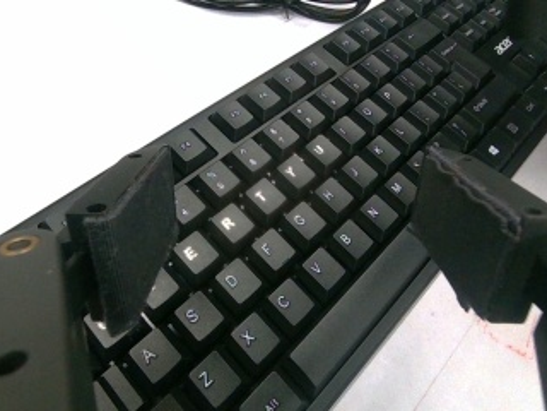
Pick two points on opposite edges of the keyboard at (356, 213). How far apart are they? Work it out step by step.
Actual size ≈ 12.7 cm
Endpoints: (216, 103), (434, 274)
Size in pixels = √((434 − 216)² + (274 − 103)²) = 277 px
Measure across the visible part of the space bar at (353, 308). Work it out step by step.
Actual size ≈ 1.5 cm
Endpoints: (342, 298), (372, 326)
Size in pixels = √((372 − 342)² + (326 − 298)²) = 41 px
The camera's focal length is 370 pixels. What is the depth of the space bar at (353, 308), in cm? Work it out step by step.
Distance from the camera = focal length × actual size ÷ size in pixels = 370 × 1.5 ÷ 41 = 13.5 cm
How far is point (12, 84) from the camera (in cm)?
19.1
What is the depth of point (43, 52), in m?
0.204
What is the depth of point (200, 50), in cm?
22.3
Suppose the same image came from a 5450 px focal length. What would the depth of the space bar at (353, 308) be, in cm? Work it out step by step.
Distance from the camera = focal length × actual size ÷ size in pixels = 5450 × 1.5 ÷ 41 = 199.4 cm
